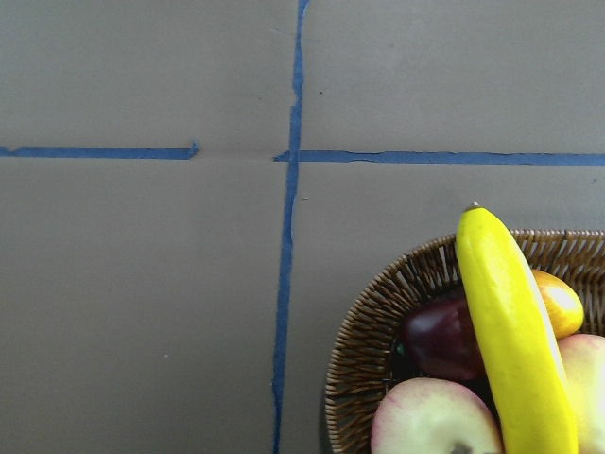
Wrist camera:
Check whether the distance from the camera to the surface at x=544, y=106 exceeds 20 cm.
yes

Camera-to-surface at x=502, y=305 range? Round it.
25 cm

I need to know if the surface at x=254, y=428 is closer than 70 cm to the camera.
yes

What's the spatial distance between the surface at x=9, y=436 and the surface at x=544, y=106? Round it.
52 cm

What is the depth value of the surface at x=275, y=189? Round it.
37 cm

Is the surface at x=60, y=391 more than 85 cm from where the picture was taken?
no

